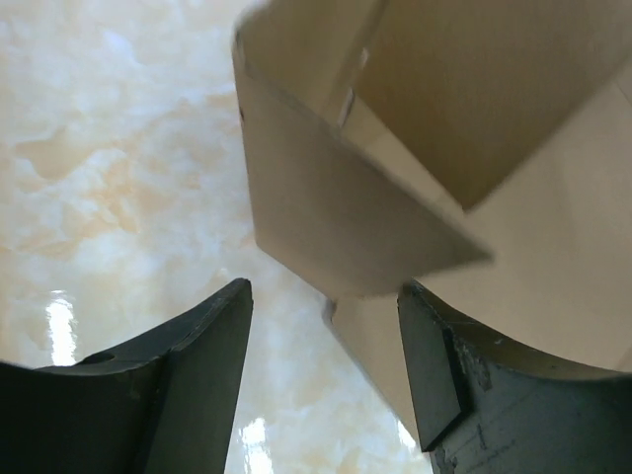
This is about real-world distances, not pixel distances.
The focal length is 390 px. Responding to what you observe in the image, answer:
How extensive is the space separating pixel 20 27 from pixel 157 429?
0.879 ft

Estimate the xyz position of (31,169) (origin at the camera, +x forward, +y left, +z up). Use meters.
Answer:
(0.217, 0.165, 0.039)

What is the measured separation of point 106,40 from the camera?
9.23 inches

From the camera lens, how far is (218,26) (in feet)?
0.82

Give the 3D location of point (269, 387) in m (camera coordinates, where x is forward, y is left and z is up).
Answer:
(0.230, 0.031, -0.090)

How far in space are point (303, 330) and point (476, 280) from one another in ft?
0.41

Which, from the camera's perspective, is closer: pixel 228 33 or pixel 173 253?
pixel 173 253

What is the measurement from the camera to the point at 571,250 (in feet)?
0.93

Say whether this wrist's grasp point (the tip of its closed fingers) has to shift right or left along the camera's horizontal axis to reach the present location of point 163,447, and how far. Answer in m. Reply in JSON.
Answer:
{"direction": "left", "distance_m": 0.030}

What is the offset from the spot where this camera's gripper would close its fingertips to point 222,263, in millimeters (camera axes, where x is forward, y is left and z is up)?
(84, 60, 4)

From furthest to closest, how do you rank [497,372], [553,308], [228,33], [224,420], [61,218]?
[553,308]
[228,33]
[61,218]
[224,420]
[497,372]

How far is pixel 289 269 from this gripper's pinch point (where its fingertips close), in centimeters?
8.7

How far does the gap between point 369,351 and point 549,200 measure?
17.6 cm

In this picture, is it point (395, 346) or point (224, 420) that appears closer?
point (224, 420)

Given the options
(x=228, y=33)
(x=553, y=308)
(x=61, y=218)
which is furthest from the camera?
(x=553, y=308)

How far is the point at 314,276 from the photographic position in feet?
0.69

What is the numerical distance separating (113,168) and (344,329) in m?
0.17

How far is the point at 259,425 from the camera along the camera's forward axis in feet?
0.74

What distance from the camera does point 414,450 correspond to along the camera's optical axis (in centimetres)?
24.3

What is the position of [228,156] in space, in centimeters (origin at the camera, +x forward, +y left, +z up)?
(24.1, 5.8, 5.1)

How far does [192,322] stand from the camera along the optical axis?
9.8 centimetres

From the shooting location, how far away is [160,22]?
24.2cm

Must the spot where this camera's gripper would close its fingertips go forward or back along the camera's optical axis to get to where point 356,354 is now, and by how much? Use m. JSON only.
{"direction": "forward", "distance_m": 0.093}

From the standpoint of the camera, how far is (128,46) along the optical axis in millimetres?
237

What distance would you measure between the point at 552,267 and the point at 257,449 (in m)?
0.24

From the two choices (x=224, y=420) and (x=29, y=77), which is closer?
(x=224, y=420)

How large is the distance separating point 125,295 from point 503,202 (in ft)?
0.84
